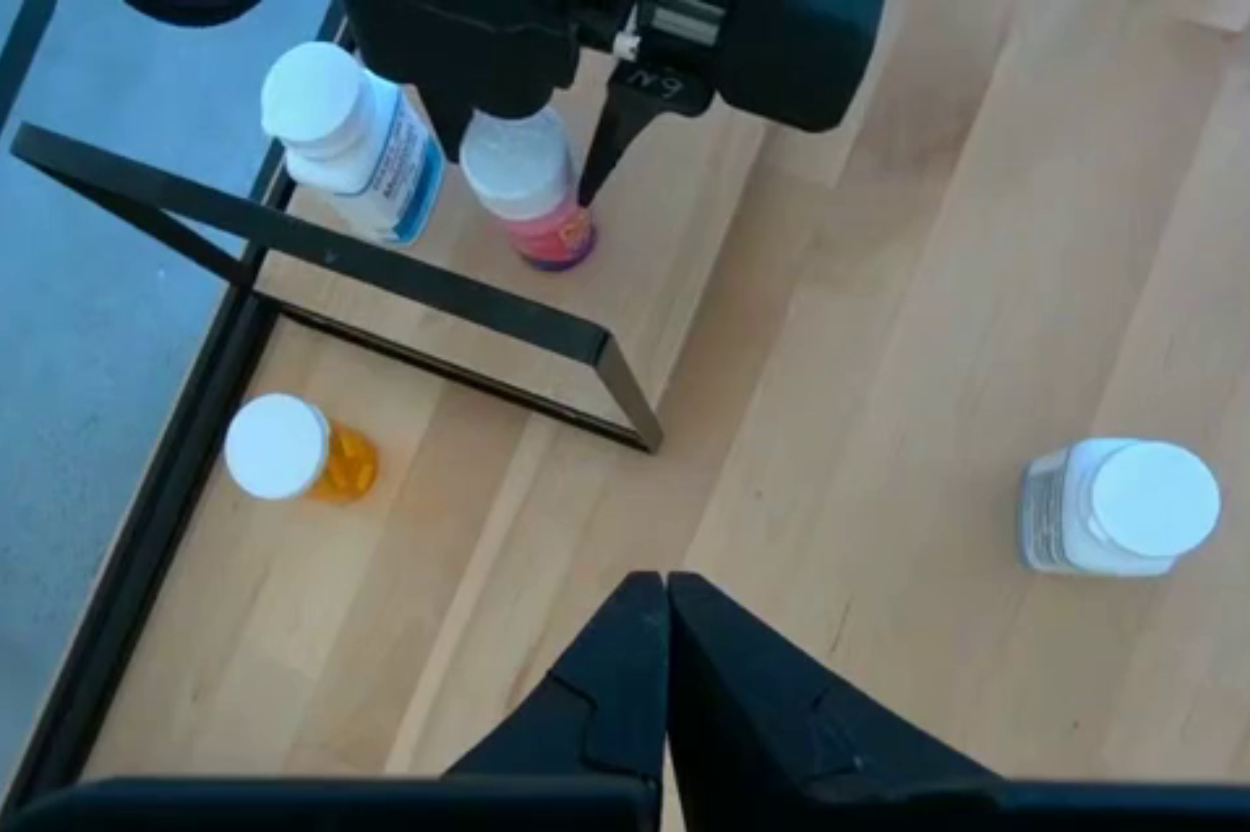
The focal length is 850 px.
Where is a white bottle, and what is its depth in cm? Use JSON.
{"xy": [361, 152], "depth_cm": 31.2}
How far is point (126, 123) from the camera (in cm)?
140.5
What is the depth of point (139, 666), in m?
0.426
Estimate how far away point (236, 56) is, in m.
1.385
